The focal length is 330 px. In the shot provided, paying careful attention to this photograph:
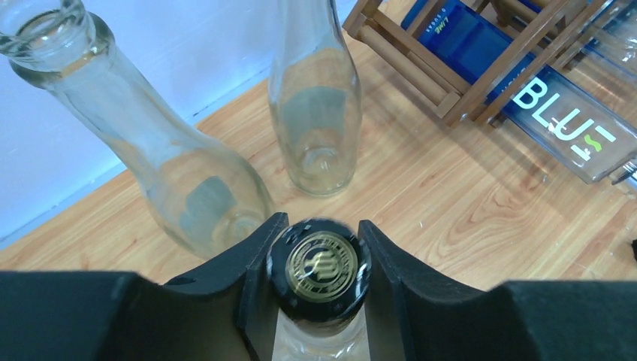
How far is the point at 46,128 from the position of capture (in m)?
0.34

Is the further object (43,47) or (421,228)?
(421,228)

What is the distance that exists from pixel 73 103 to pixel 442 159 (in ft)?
1.23

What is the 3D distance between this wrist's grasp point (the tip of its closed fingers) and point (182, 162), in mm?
89

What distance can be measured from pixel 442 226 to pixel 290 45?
0.878 feet

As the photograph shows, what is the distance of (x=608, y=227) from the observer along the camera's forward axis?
1.194 ft

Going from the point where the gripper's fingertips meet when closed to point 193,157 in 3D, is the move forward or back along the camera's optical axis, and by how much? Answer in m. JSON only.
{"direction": "forward", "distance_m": 0.038}

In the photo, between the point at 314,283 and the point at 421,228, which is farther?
the point at 421,228

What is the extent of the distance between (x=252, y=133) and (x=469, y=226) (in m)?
0.29

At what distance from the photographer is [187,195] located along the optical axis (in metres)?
0.19

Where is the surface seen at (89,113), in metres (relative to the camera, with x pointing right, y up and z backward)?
(-0.091, 0.027, -0.124)

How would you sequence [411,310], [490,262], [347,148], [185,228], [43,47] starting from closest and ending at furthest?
[411,310]
[43,47]
[185,228]
[347,148]
[490,262]

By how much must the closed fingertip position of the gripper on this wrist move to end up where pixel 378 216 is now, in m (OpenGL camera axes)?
(0.065, -0.019, -0.230)

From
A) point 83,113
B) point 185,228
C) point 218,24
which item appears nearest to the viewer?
point 83,113

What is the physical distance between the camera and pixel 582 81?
17.49 inches

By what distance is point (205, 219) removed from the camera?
215mm

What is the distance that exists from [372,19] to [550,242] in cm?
30.8

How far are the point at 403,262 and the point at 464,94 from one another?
0.599 feet

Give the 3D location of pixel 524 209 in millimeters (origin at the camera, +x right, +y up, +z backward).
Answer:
(234, -30, -376)

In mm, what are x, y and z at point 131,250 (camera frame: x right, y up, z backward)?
(-223, -78, -373)

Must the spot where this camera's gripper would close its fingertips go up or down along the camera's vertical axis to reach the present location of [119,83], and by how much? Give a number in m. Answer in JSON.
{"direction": "up", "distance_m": 0.058}

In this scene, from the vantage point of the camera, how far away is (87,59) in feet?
0.36

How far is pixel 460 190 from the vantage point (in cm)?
38.8

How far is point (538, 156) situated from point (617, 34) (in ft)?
0.51

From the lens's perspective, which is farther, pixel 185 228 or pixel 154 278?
pixel 154 278

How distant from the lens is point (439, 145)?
41.3cm

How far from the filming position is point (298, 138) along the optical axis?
27.4 centimetres
